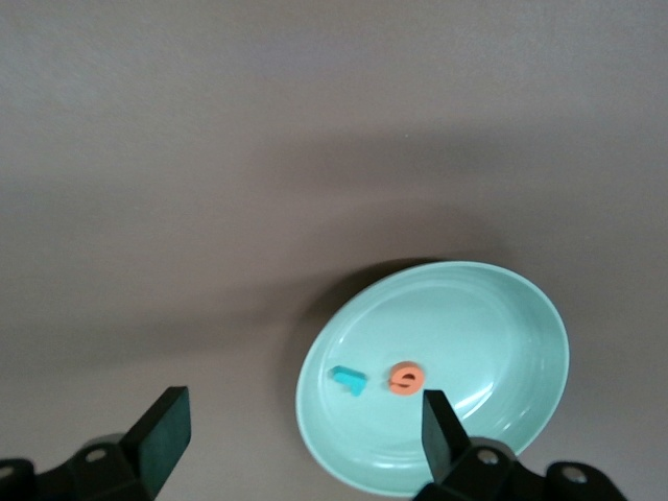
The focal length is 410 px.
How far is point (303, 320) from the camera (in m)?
0.277
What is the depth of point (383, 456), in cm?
31.9
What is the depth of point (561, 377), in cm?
29.5
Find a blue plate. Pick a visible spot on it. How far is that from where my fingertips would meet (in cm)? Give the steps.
Where the fingertips would meet: pixel (309, 399), depth ≈ 16.4 cm
Blue plate: pixel (481, 329), depth ≈ 29.5 cm
Ahead = object depth − fingertip depth = 29.5 − 16.4 = 13.1 cm
Right of the fingertips ≈ 11.7 cm
Down from the fingertips ≈ -0.3 cm
Straight-line distance = √(ahead² + right² + down²) = √(13.1² + 11.7² + (-0.3)²) = 17.6 cm
